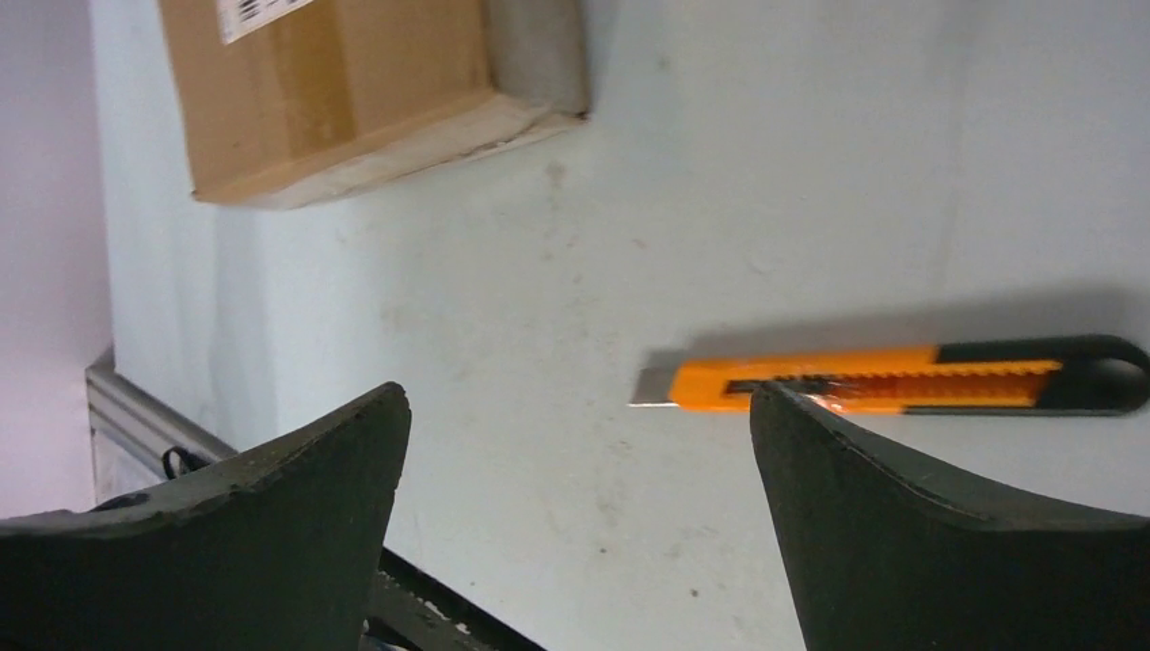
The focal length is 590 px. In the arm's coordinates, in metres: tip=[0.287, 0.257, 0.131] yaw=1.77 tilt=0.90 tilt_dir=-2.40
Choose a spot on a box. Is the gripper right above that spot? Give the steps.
Box: at (345, 94)
Spot straight below the gripper: (736, 329)
Offset right in the picture ≈ -0.134 m
Offset up in the picture ≈ 0.098 m
Picture right, in the arm's axes = (cos(yaw), sin(yaw)) = (cos(1.77), sin(1.77)) = (-0.198, 0.980)
Picture up, in the arm's axes = (-sin(yaw), cos(yaw)) = (-0.980, -0.198)
Move = offset right × picture right + offset up × picture up = -0.134 × (-0.198, 0.980) + 0.098 × (-0.980, -0.198) = (-0.070, -0.151) m
Target = tip + move = (0.287, 0.257) + (-0.070, -0.151) = (0.217, 0.106) m
Length of the move = √((-0.070)² + (-0.151)²) = 0.166 m
Lined up (within 0.02 m)? 0.166 ≥ 0.02, so no
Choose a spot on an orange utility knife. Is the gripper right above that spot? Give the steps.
Orange utility knife: at (1059, 376)
Spot straight below the gripper: (736, 329)
Offset right in the picture ≈ 0.109 m
Offset up in the picture ≈ -0.005 m
Picture right, in the arm's axes = (cos(yaw), sin(yaw)) = (cos(1.77), sin(1.77)) = (-0.198, 0.980)
Picture up, in the arm's axes = (-sin(yaw), cos(yaw)) = (-0.980, -0.198)
Move = offset right × picture right + offset up × picture up = 0.109 × (-0.198, 0.980) + (-0.005) × (-0.980, -0.198) = (-0.017, 0.108) m
Target = tip + move = (0.287, 0.257) + (-0.017, 0.108) = (0.270, 0.365) m
Length of the move = √((-0.017)² + 0.108²) = 0.109 m
Lined up (within 0.02 m)? 0.109 ≥ 0.02, so no
